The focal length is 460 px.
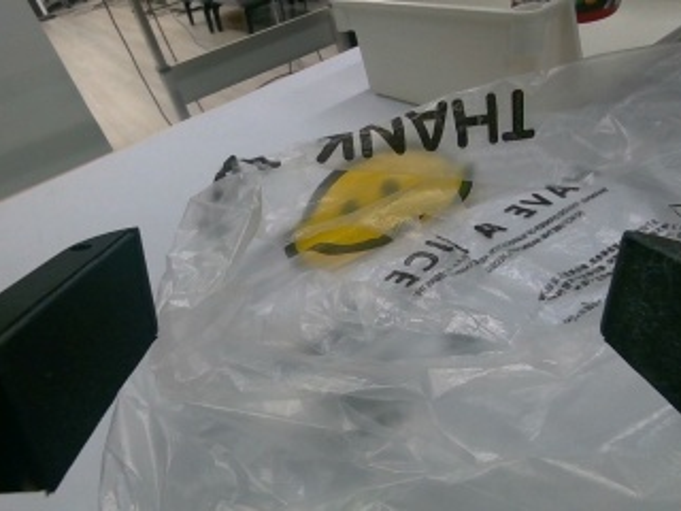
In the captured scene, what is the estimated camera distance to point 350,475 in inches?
6.22

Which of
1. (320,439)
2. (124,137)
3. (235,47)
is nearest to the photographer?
(320,439)

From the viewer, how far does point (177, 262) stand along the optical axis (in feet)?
0.678

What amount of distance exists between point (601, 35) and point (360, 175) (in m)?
0.317

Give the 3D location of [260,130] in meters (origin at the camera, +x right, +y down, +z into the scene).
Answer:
(-0.070, -0.109, 0.404)

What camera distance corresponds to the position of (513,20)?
257 millimetres

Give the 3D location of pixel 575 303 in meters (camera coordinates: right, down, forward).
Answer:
(0.098, 0.020, 0.191)

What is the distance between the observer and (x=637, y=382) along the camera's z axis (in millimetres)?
158

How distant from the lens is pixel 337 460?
0.163 metres

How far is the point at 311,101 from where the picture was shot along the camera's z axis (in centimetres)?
43.1

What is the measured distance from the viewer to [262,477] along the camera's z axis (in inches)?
6.47

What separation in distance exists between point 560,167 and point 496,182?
0.037 metres

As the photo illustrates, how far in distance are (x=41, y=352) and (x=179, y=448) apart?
0.431 ft

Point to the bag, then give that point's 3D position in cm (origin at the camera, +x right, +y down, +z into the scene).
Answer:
(450, 320), at (4.7, 2.8, 19.6)

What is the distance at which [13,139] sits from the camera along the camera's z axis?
3.630ft

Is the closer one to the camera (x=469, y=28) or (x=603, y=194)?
(x=603, y=194)

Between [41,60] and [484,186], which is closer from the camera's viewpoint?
[484,186]

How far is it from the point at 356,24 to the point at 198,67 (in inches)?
30.68
